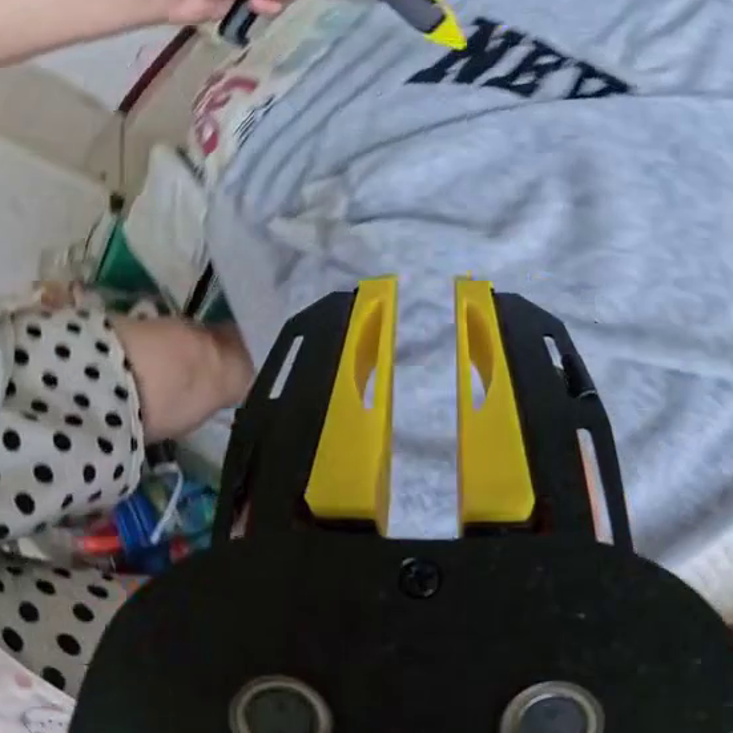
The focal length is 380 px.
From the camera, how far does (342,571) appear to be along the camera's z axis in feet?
0.177

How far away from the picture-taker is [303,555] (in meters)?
0.056

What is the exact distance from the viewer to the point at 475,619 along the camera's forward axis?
0.152ft

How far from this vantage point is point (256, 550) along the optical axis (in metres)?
0.058

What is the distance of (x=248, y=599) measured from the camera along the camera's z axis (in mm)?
52

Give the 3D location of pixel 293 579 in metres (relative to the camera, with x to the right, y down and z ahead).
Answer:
(-0.012, 0.032, 0.054)

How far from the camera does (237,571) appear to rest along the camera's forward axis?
0.055m

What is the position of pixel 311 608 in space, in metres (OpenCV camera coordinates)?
(-0.009, 0.036, 0.050)

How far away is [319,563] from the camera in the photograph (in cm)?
5.5

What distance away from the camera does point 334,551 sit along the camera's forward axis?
56 millimetres

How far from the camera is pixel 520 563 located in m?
0.050

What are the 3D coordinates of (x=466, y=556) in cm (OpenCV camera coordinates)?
(1.4, 2.9, 5.3)
